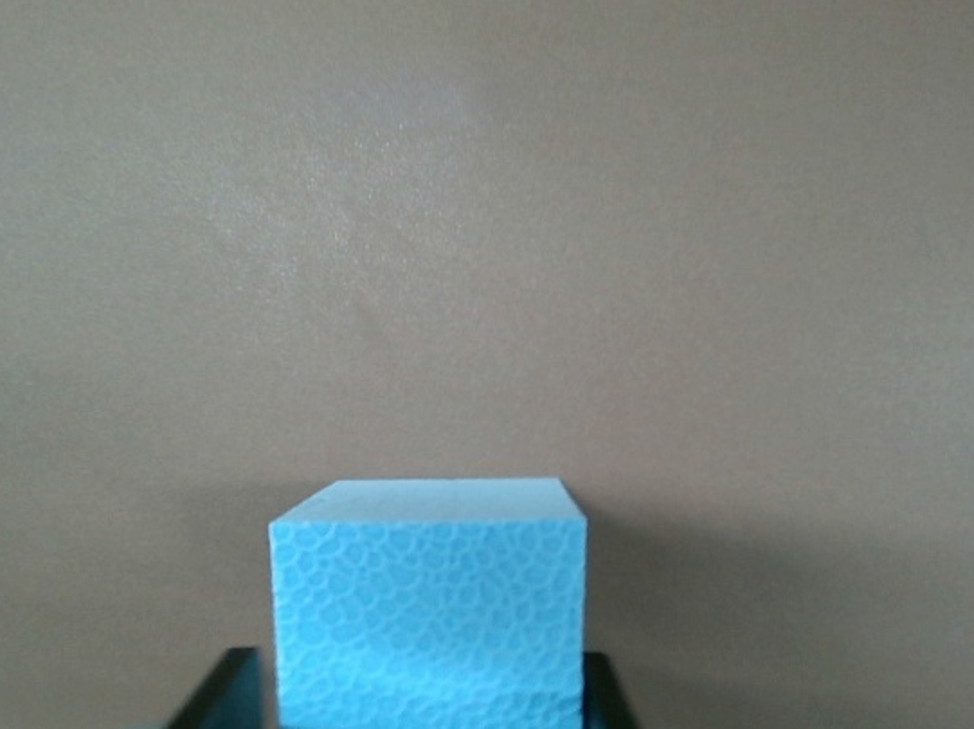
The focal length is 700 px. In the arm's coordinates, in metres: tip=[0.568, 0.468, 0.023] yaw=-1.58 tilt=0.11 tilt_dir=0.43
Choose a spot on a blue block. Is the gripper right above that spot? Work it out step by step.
Blue block: pixel (431, 648)
Going straight down, the gripper lands at: (423, 679)
Error right in the image: about 0.005 m
Error up in the image: about 0.018 m
Image right, in the arm's axes = (cos(yaw), sin(yaw)) = (cos(-1.58), sin(-1.58)) = (-0.009, -1.000)
Image up, in the arm's axes = (-sin(yaw), cos(yaw)) = (1.000, -0.009)
Move = error right * image right + error up * image up = 0.005 * (-0.009, -1.000) + 0.018 * (1.000, -0.009) = (0.018, -0.005) m
Target = tip + move = (0.568, 0.468) + (0.018, -0.005) = (0.586, 0.463) m
Length of the move = sqrt(0.018^2 + (-0.005)^2) = 0.019 m
Lined up (within 0.02 m)? 0.019 < 0.02, so yes
